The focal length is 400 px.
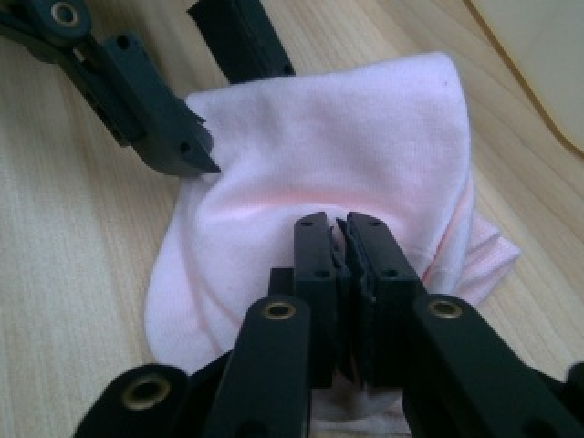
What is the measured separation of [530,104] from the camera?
159 millimetres

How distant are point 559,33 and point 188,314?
156mm

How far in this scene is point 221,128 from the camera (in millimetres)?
102

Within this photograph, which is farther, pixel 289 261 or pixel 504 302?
pixel 504 302

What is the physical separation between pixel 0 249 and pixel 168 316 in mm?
58

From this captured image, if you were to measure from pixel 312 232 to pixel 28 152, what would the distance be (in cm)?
10.0

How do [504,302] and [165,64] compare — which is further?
[165,64]

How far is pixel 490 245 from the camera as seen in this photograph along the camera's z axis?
0.380 feet

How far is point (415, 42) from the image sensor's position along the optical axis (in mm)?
168

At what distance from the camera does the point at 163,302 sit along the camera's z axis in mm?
95

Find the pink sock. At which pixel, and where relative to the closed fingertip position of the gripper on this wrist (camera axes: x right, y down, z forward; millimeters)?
[354,156], offset (4, -24, -17)

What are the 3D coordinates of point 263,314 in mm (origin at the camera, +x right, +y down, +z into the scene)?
(-5, 15, 64)

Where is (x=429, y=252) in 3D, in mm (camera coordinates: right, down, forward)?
(33, 8, 94)

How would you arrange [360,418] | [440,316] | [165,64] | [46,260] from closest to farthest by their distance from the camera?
1. [440,316]
2. [360,418]
3. [46,260]
4. [165,64]

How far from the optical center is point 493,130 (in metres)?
0.15

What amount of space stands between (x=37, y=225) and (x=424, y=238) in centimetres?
10.8

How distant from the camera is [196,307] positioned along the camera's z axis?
3.58 inches

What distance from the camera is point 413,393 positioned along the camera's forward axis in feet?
0.23
